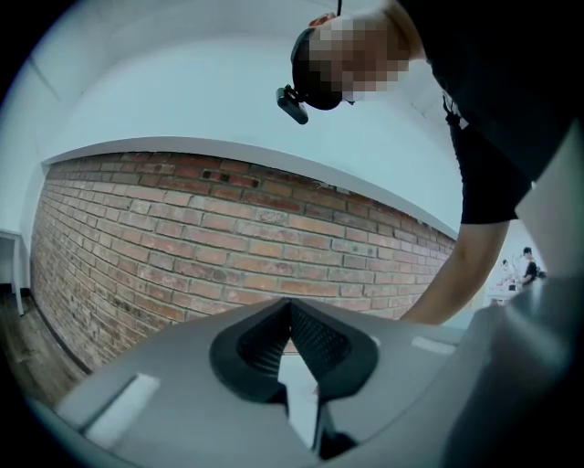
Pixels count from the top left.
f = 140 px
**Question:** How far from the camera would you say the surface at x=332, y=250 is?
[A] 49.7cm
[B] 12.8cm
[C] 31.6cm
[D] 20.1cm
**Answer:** [A] 49.7cm

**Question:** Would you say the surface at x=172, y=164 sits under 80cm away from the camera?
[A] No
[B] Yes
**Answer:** [B] Yes

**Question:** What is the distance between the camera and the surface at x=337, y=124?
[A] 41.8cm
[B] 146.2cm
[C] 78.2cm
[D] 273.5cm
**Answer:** [A] 41.8cm

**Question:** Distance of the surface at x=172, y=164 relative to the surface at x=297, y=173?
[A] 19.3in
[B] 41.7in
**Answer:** [A] 19.3in

